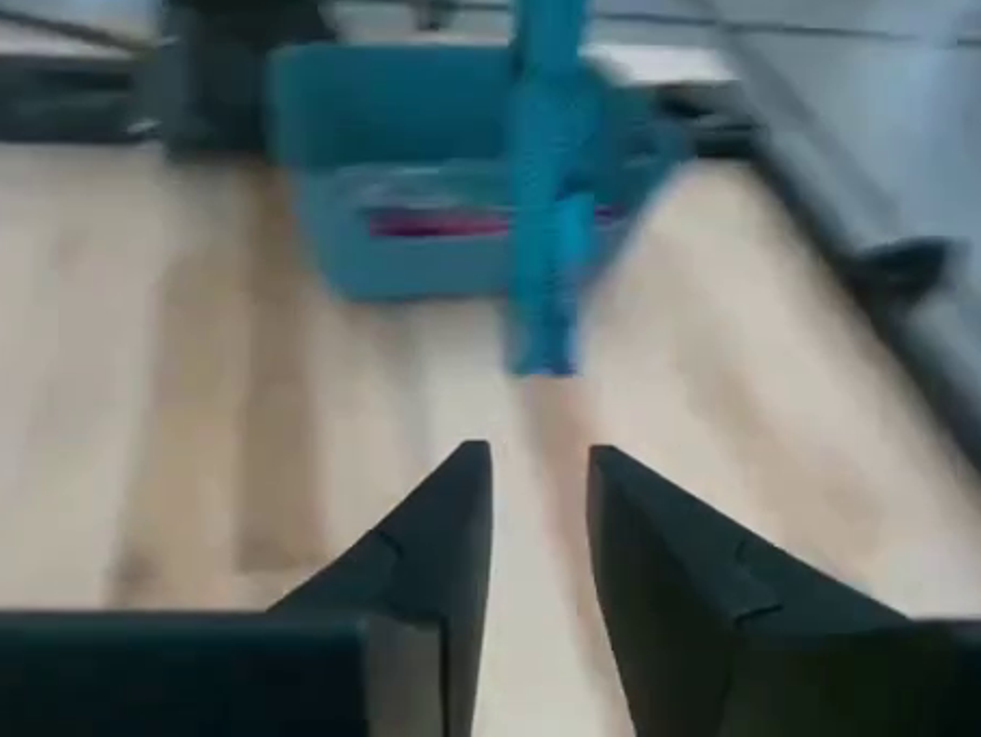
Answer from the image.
Am I supposed to move up or down in my camera frame to point at the blue bin at (379, 106)?
up

Tell me which way, left or right, the TCP should go for the blue bin at (379, 106).
left

Estimate the camera's range to the blue bin at (379, 106). (in centimetres) No need to be exact. Digits only.
42

